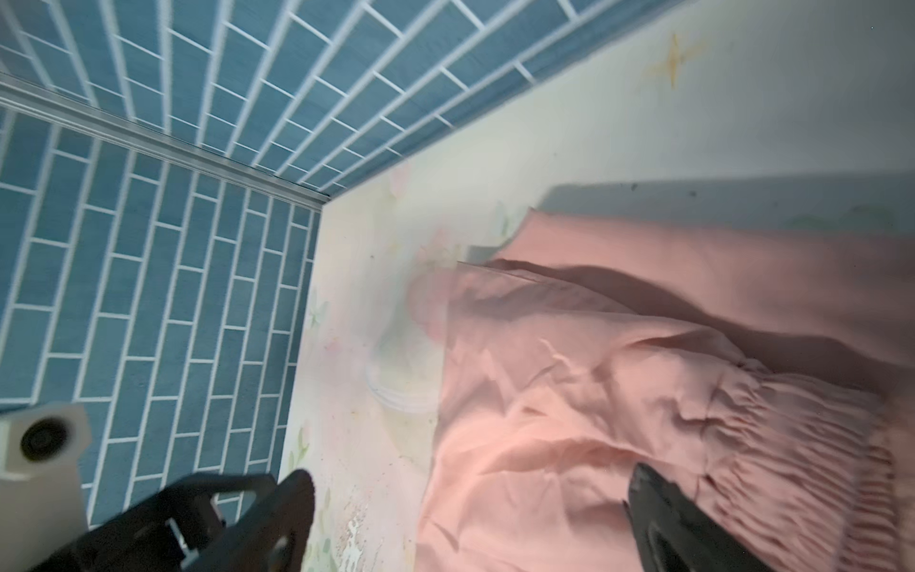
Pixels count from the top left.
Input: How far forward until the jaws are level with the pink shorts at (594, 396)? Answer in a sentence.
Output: The axial distance from the jaws to the pink shorts at (594, 396) is 6.5 centimetres.
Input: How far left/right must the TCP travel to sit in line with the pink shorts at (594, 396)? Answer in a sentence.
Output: The left/right gap between the gripper fingers and the pink shorts at (594, 396) measures 6.9 centimetres right.
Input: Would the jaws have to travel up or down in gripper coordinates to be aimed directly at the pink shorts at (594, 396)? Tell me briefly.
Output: It's down.
